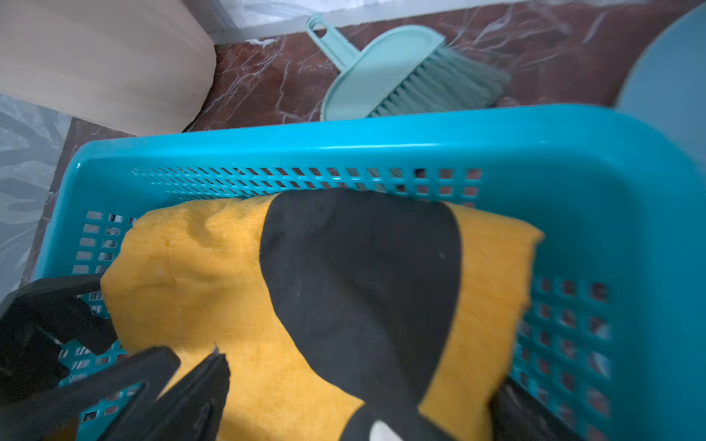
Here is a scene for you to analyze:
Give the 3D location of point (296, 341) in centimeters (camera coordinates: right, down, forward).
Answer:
(-3.0, 6.8, 15.1)

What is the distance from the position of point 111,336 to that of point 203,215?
132mm

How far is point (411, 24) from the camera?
0.225m

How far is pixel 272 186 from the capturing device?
0.544ft

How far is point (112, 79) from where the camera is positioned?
0.240m

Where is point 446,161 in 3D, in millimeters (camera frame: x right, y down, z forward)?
(40, -22, 100)

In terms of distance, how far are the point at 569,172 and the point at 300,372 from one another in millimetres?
162

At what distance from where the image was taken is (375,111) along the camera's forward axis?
218 millimetres

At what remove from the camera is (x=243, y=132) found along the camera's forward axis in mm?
136

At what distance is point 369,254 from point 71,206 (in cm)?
25.3

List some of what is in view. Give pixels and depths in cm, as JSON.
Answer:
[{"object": "mint hand brush", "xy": [401, 72], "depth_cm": 21.3}]

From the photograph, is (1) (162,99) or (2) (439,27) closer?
(2) (439,27)

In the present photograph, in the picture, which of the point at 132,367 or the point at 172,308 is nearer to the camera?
the point at 132,367

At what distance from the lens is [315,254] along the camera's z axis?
149mm

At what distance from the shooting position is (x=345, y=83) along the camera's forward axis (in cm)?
23.6

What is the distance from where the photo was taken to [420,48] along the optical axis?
209 millimetres

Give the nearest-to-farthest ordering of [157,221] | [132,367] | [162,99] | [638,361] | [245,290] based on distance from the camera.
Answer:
[638,361] → [132,367] → [245,290] → [157,221] → [162,99]

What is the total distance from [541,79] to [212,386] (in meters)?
0.251
